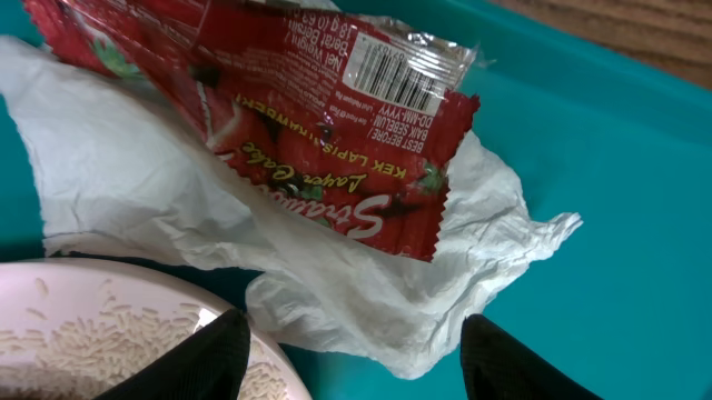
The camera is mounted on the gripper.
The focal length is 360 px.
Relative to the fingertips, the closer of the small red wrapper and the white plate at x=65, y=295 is the small red wrapper.
